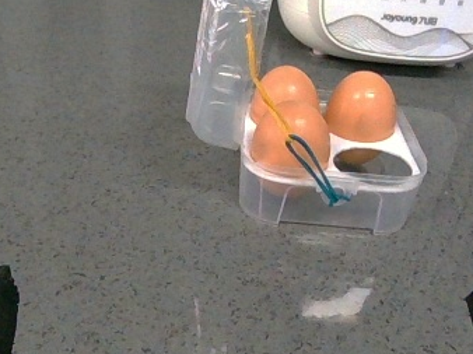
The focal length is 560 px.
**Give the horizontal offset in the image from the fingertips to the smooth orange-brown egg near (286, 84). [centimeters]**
4.4cm right or so.

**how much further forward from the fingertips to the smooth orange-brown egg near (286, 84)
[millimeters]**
225mm from the fingertips.

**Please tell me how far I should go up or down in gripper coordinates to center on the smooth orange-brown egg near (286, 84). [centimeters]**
Move the gripper 4.8cm down.

